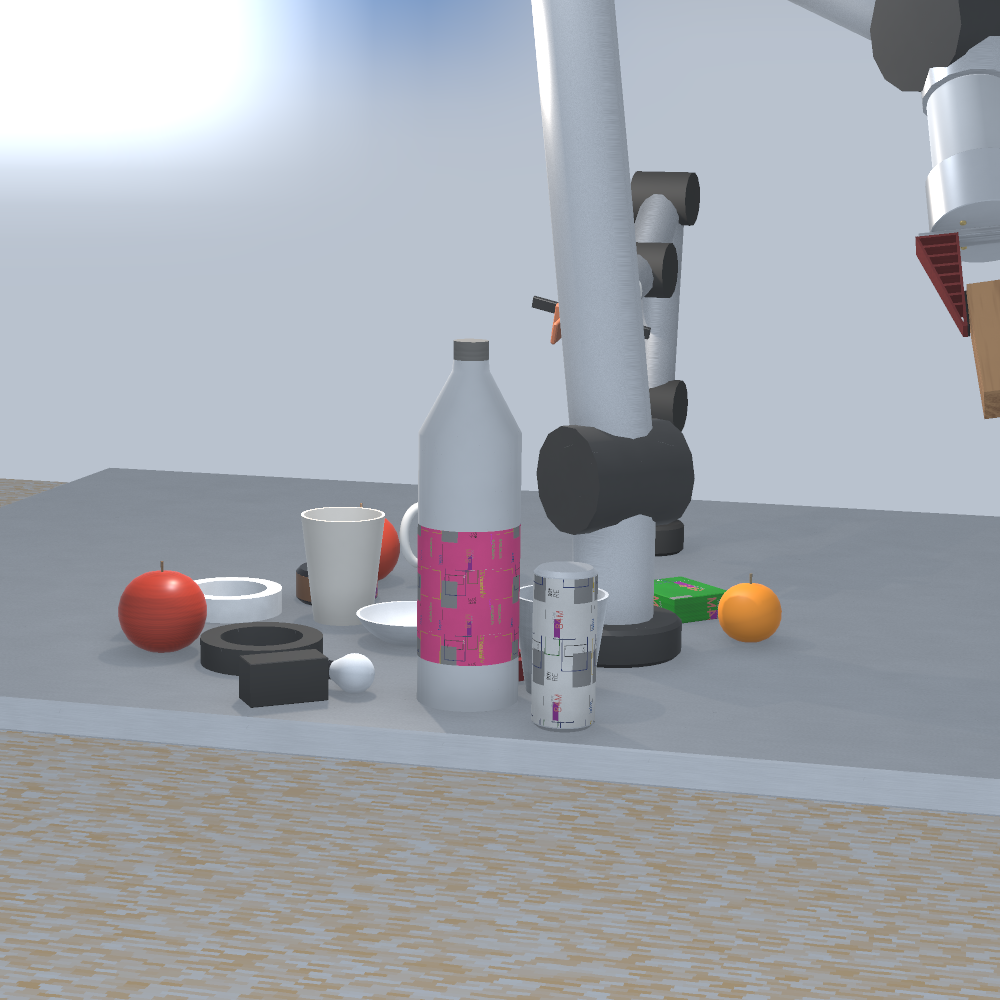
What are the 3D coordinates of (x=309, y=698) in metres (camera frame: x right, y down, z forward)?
(-0.163, 0.170, 1.834)

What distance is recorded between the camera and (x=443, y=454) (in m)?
1.780

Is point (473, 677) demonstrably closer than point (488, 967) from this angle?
Yes

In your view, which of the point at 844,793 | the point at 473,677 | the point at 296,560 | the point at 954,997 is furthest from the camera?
the point at 954,997

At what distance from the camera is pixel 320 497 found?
283.5 centimetres

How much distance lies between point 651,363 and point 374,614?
0.547m

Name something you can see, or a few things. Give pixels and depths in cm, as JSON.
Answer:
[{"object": "box", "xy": [283, 678], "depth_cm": 182.2}]

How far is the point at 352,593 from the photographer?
210.7 centimetres

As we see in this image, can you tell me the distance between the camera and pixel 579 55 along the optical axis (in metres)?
1.952

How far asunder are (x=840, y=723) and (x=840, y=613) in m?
0.417

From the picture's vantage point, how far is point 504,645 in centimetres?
181.5

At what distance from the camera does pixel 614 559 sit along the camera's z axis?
197.2 centimetres

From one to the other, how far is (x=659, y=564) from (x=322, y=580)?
1.582ft

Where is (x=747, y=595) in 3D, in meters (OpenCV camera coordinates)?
(0.237, 0.091, 2.045)

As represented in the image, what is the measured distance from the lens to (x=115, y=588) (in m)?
2.270

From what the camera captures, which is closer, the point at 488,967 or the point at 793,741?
the point at 793,741

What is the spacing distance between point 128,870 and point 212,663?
5.217 ft

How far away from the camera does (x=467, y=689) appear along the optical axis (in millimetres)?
1809
